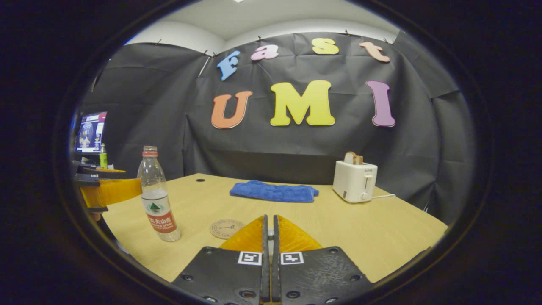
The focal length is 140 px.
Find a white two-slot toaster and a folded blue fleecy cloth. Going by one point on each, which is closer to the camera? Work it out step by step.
White two-slot toaster: at (353, 181), depth ≈ 44.6 cm
Folded blue fleecy cloth: at (273, 191), depth ≈ 59.2 cm
Compare the depths: 44.6 < 59.2
Closer to the camera: white two-slot toaster
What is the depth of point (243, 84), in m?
0.83
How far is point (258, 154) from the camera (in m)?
0.84
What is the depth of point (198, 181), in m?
0.76
